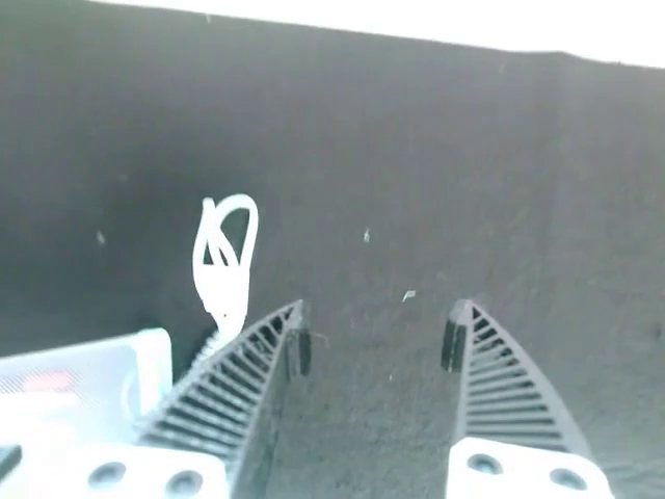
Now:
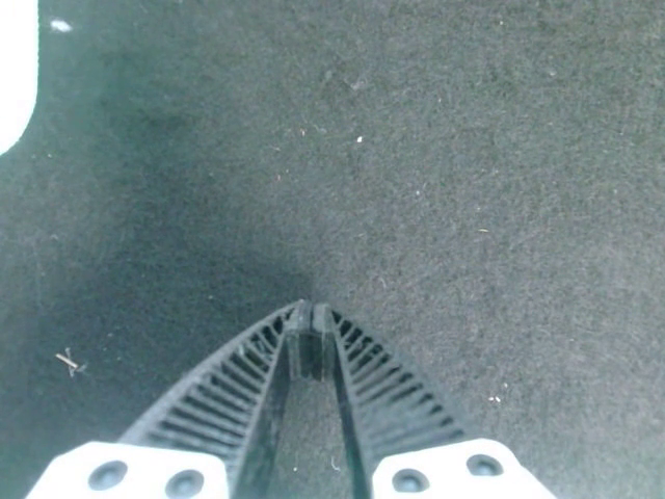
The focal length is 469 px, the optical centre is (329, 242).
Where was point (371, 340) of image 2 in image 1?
on the gripper
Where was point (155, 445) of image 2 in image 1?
on the gripper
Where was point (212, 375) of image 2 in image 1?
on the gripper
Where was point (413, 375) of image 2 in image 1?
on the gripper
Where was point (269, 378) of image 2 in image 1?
on the gripper
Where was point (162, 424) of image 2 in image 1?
on the gripper
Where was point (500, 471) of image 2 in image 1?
on the gripper
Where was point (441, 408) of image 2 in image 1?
on the gripper
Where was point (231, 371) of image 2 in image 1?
on the gripper
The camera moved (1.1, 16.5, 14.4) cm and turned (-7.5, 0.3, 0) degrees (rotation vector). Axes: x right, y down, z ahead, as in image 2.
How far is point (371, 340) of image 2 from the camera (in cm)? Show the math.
Same point in image 1: it moves with the camera, so can't triangulate
Estimated depth ≈ 11.5 cm
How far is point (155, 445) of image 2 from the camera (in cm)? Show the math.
Same point in image 1: it moves with the camera, so can't triangulate
Estimated depth ≈ 8.3 cm
